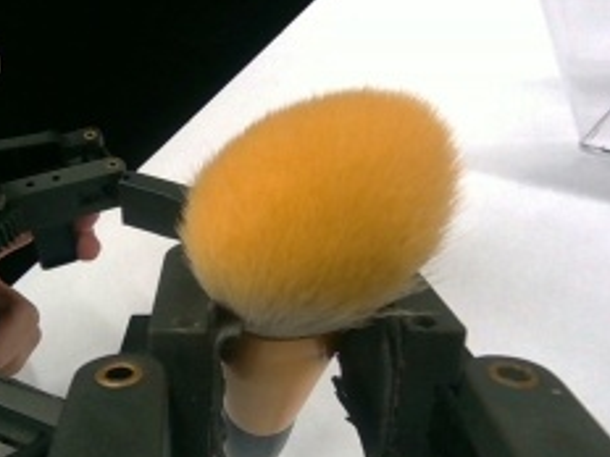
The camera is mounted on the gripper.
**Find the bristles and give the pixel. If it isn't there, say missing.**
(319,208)

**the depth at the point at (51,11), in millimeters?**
841 mm

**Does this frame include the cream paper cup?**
no

